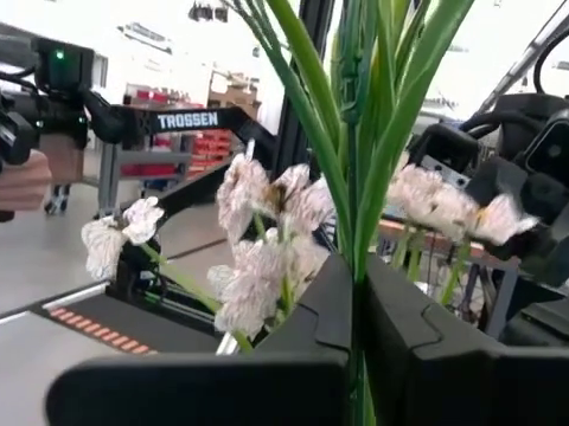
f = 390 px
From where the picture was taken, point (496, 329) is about 64.5 inches away.
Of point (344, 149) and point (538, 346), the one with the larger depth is point (538, 346).
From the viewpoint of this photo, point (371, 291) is 3.2 inches away.
